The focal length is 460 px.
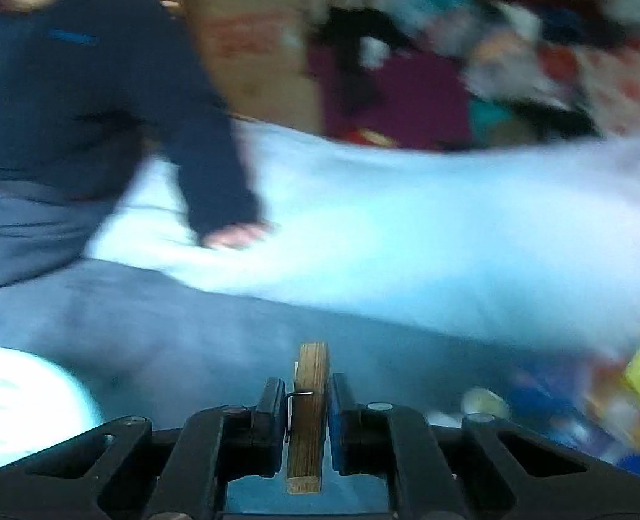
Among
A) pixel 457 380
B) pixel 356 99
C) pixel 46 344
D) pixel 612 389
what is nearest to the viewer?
pixel 612 389

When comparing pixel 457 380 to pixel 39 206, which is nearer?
pixel 457 380

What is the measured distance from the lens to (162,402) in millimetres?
454

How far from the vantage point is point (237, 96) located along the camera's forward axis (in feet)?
5.440

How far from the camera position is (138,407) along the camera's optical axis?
44.4 centimetres

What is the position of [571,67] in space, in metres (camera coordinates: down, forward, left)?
(-0.672, 1.335, -0.868)

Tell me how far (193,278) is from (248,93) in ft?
3.781

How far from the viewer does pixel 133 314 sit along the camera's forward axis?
62.6 centimetres

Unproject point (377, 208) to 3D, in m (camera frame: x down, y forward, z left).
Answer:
(-0.068, 0.602, -0.076)

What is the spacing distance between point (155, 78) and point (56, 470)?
764 mm

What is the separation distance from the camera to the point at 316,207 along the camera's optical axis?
641 mm

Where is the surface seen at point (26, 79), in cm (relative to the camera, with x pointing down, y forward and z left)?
(-31.2, 63.0, 49.6)

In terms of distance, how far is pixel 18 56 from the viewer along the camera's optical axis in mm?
616

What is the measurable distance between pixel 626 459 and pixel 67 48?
3.079 ft

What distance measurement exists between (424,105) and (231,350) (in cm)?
137.3

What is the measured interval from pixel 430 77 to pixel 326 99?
0.402 meters

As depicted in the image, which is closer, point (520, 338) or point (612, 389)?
point (612, 389)

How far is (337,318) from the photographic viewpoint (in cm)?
60.7

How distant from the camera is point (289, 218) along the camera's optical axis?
64.8cm

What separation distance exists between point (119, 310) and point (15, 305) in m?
0.212

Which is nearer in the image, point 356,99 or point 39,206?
point 39,206

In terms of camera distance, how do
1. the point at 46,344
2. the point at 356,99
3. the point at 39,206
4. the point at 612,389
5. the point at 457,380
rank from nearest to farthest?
the point at 612,389, the point at 457,380, the point at 46,344, the point at 39,206, the point at 356,99

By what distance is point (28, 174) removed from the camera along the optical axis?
69.9cm
